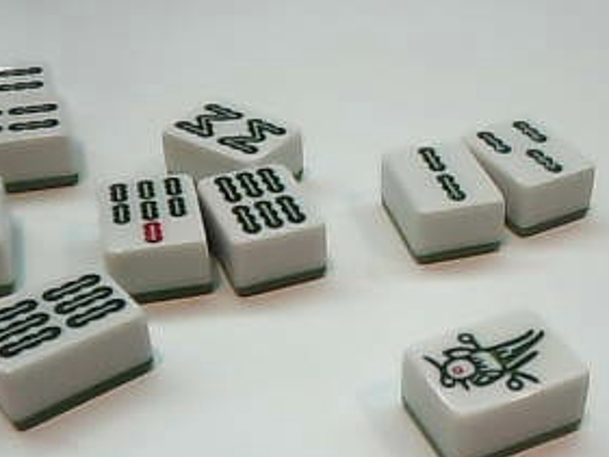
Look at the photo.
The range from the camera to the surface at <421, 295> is 326 mm.
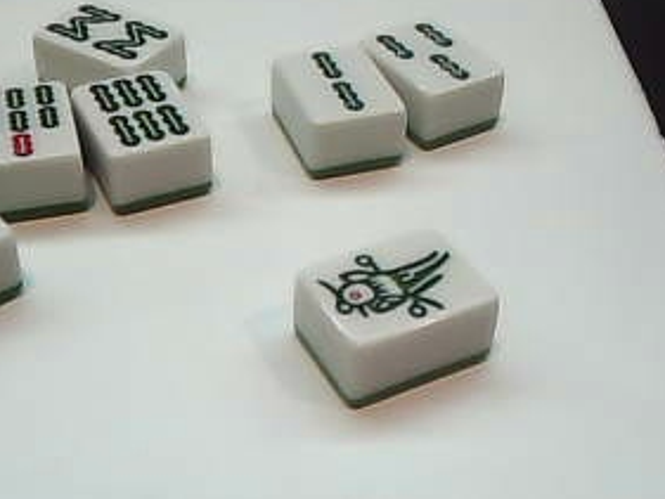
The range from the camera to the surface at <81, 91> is 337 mm.
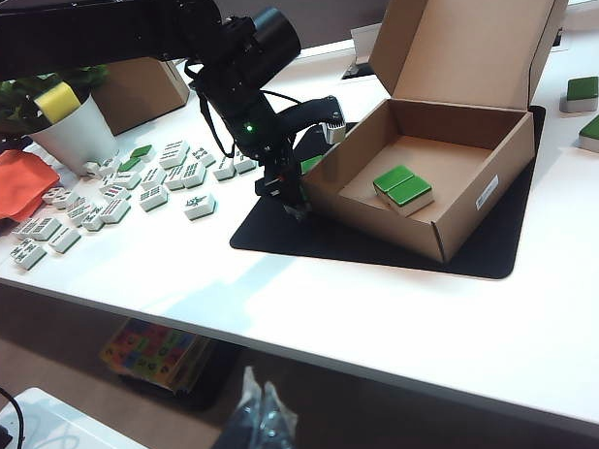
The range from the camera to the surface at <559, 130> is 531 mm.
